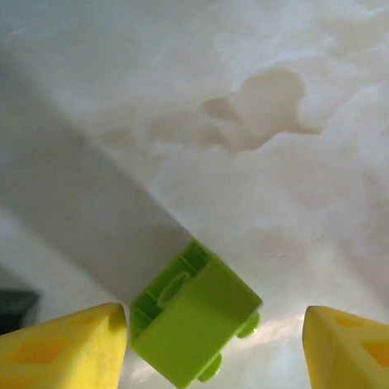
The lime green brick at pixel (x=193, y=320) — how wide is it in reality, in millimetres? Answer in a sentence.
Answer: In reality, the lime green brick at pixel (x=193, y=320) is 33 millimetres wide.
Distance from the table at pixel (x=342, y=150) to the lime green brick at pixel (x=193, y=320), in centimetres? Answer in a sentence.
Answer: Between the lime green brick at pixel (x=193, y=320) and the table at pixel (x=342, y=150), the distance is 8.6 centimetres.
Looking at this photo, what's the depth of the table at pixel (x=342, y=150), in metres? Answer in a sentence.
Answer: Relative to the camera, the table at pixel (x=342, y=150) sits at a depth of 0.127 metres.
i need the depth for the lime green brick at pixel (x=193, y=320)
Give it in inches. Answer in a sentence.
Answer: The camera sees the lime green brick at pixel (x=193, y=320) at a depth of 3.4 inches.
